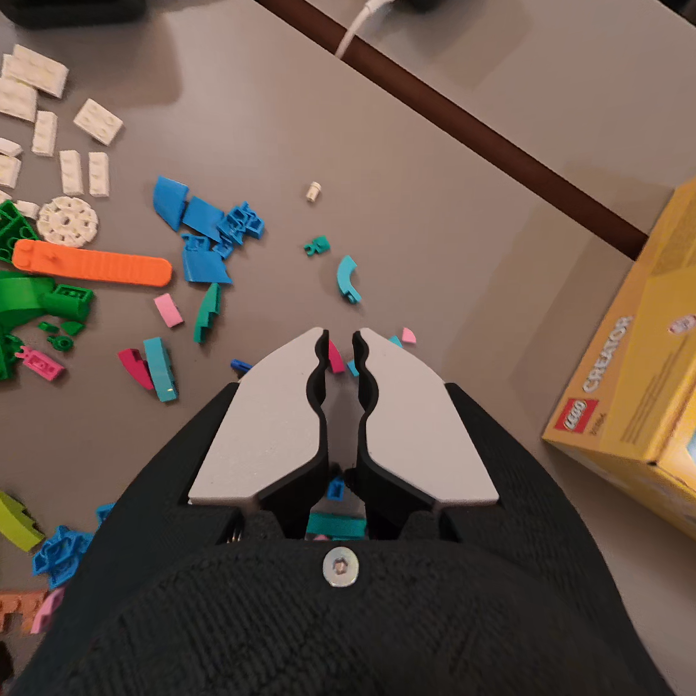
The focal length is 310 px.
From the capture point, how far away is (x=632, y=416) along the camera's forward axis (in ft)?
0.451

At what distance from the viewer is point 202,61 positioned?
0.608 feet

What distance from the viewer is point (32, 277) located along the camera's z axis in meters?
0.160

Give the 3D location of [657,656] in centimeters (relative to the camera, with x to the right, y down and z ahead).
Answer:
(17.2, 17.2, 17.3)

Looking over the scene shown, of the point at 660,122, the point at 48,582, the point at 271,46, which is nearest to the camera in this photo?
the point at 48,582

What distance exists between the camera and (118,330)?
0.165 m

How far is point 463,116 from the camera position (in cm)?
19.9

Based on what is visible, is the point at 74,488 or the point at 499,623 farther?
the point at 74,488

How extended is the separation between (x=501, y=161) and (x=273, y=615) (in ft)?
0.801

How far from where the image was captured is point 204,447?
2.90 inches

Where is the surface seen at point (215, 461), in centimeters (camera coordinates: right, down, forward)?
(-3.0, 2.6, 7.0)

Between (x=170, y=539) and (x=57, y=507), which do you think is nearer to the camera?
(x=170, y=539)

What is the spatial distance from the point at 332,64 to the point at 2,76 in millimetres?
182

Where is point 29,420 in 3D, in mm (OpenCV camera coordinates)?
(-162, 37, 155)

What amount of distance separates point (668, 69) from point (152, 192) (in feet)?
1.136

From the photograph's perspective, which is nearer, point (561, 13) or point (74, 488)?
point (74, 488)

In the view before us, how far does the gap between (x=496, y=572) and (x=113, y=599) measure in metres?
0.061

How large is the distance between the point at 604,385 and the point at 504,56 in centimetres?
21.5

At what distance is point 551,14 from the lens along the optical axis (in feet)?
0.699

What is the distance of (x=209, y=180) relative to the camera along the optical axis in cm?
17.8

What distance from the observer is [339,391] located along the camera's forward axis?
17.3 cm

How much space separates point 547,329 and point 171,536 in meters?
0.207

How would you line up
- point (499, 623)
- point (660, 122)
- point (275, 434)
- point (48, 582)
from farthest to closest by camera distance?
point (660, 122)
point (48, 582)
point (275, 434)
point (499, 623)
